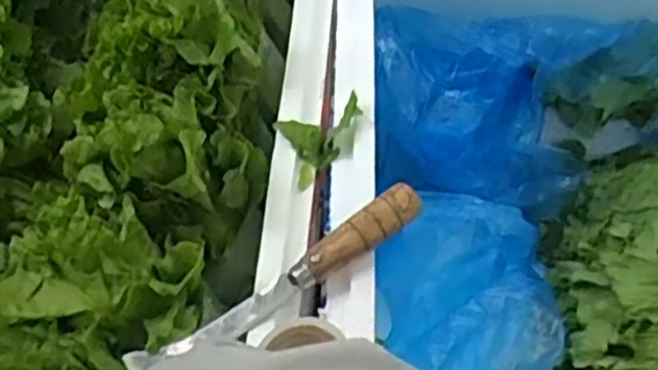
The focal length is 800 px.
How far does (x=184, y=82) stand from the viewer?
1.842ft

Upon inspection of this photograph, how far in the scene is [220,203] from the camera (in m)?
0.56

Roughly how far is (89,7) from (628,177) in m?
0.55

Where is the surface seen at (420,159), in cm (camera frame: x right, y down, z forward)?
(8.4, -2.3, 73.3)

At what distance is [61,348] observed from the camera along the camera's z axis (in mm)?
468

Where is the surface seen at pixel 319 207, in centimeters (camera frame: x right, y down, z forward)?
(-0.7, 1.6, 56.0)

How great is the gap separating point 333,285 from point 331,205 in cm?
7.0

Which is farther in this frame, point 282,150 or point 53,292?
point 282,150

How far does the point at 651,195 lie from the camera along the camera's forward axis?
2.577 ft

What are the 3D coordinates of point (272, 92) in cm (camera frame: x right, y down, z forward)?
(-4.9, -8.1, 69.1)

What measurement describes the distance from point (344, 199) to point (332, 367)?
23.4 cm

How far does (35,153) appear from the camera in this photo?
24.07 inches

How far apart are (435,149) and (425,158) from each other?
0.48 inches

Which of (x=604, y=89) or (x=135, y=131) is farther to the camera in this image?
(x=604, y=89)

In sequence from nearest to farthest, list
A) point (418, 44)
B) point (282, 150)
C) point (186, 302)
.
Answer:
point (186, 302)
point (282, 150)
point (418, 44)

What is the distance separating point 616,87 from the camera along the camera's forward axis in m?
0.80

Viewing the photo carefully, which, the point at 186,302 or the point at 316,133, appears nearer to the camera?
the point at 186,302

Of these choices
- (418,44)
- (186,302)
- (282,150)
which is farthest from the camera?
(418,44)

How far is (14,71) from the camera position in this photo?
607mm

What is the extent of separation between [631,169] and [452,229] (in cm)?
25.9

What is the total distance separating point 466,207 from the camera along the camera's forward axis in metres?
0.71

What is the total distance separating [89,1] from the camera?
71.0cm

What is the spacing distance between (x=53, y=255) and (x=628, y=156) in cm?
61.2
